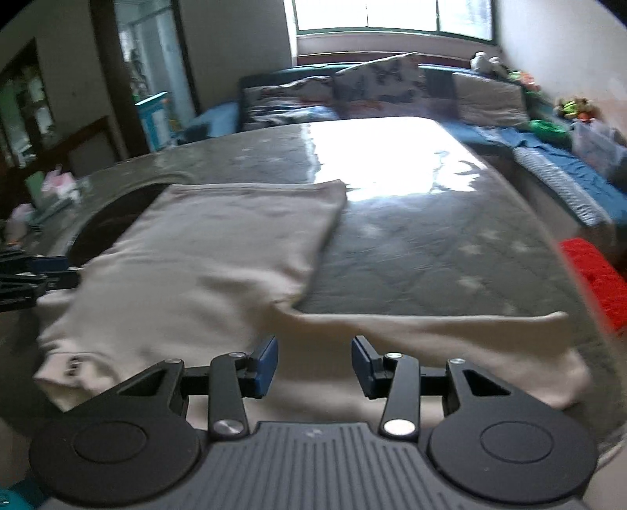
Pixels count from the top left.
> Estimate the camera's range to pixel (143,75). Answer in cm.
250.8 centimetres.
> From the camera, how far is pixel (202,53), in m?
Pixel (202,53) sits about 1.536 metres away.
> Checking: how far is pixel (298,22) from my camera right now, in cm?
Close to 190.2 centimetres.
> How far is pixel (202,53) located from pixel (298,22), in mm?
Around 1013 millimetres.
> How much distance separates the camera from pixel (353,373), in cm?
17.8 centimetres.
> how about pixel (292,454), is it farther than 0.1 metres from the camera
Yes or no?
No
